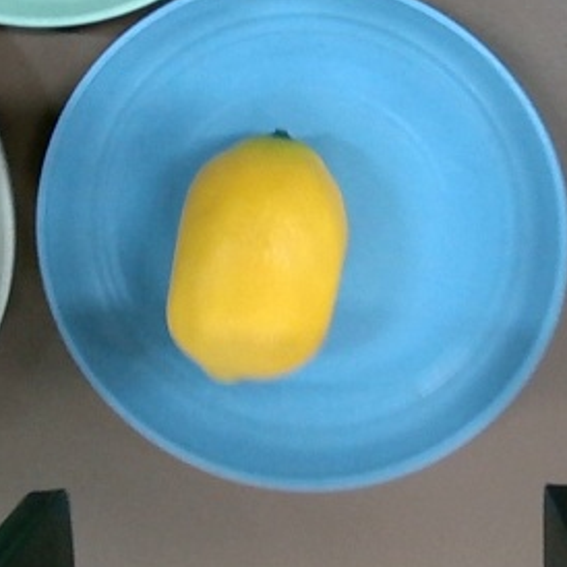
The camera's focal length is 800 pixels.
Lit by the same flash from equal distance, which of the lemon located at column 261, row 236 or the blue plate located at column 431, row 139 would block less of the light?
the lemon
If a claw at its widest opening fit the blue plate located at column 431, row 139 with no room to spare, could it pick up the lemon?
yes
